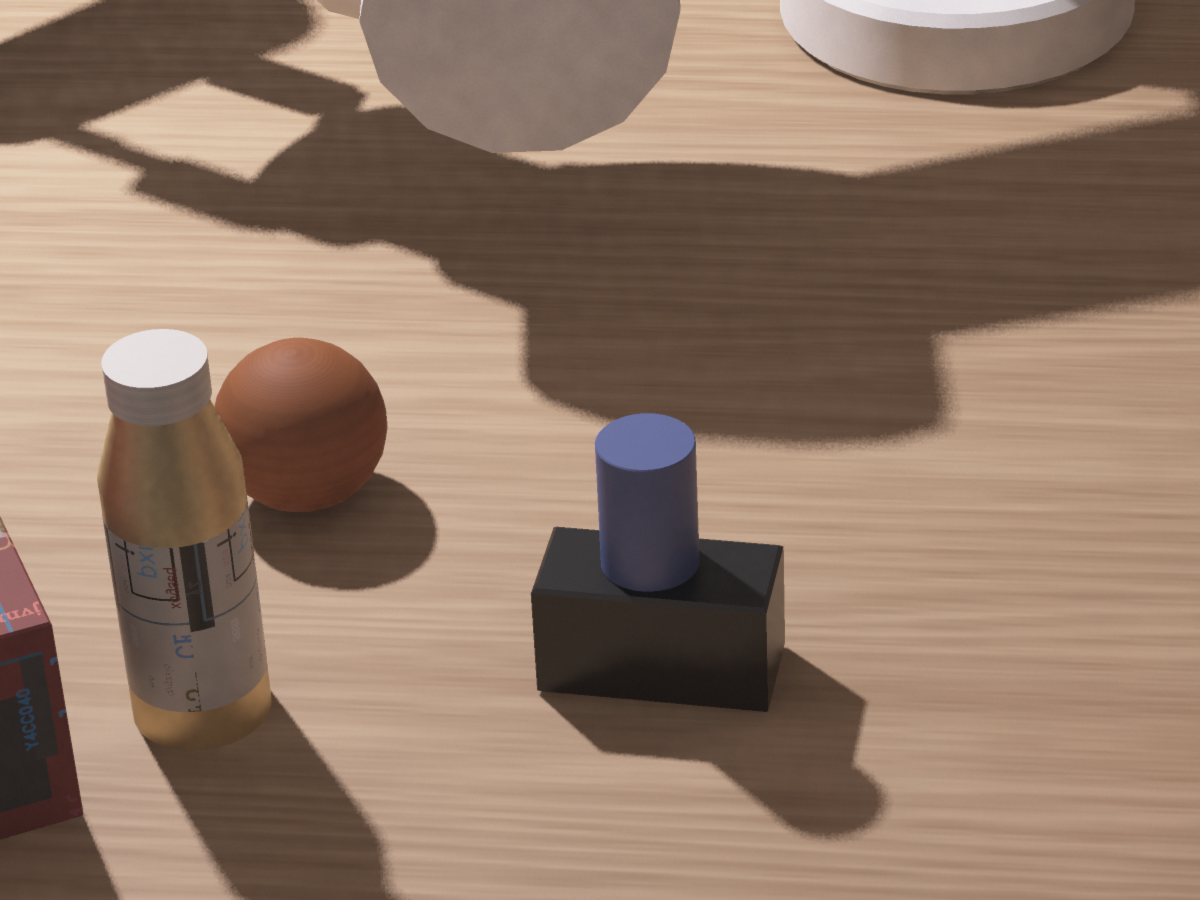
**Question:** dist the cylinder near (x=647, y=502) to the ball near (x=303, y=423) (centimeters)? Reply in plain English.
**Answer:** As the crow flies, the cylinder near (x=647, y=502) to the ball near (x=303, y=423) is 14.2 cm.

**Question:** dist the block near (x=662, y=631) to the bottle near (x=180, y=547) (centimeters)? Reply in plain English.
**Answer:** As the crow flies, the block near (x=662, y=631) to the bottle near (x=180, y=547) is 14.6 cm.

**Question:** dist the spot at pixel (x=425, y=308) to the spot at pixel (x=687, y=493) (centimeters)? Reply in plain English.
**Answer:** As the crow flies, the spot at pixel (x=425, y=308) to the spot at pixel (x=687, y=493) is 24.5 cm.

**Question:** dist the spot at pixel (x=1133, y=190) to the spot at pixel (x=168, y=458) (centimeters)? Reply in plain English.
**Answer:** As the crow flies, the spot at pixel (x=1133, y=190) to the spot at pixel (x=168, y=458) is 44.6 cm.

